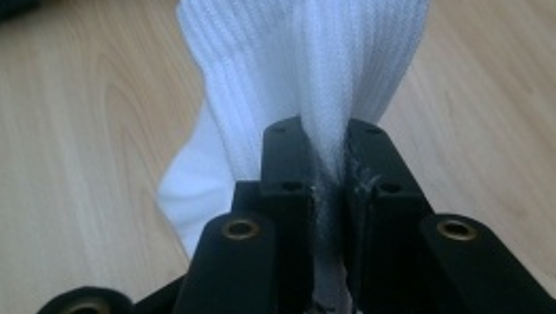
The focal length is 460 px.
Query: camera to the surface at (268, 238) distance pls
1) 7.1 centimeters
2) 13.4 centimeters
3) 3.7 centimeters
Result: 1
Query: camera to the surface at (158, 41) distance pls
1) 74.1 centimeters
2) 106.8 centimeters
3) 35.6 centimeters
4) 51.4 centimeters
Result: 3
Query: camera to the surface at (185, 130) distance pls
1) 20.2 centimeters
2) 12.4 centimeters
3) 32.9 centimeters
Result: 3
Query: camera to the surface at (102, 162) distance pls
1) 32.0 centimeters
2) 16.3 centimeters
Result: 1
Query: camera to the surface at (336, 105) distance pls
1) 3.0 centimeters
2) 10.8 centimeters
3) 5.7 centimeters
Result: 2
Query: camera to the surface at (372, 287) distance pls
1) 8.1 centimeters
2) 4.1 centimeters
3) 5.8 centimeters
Result: 1
Query: how far between the surface at (540, 32) and the surface at (268, 238)
1) 37.1 centimeters
2) 21.0 centimeters
3) 11.8 centimeters
Result: 1
Query: Between the surface at (102, 162) and the surface at (158, 41), what's the distance?
1) 4.9 centimeters
2) 10.5 centimeters
Result: 2
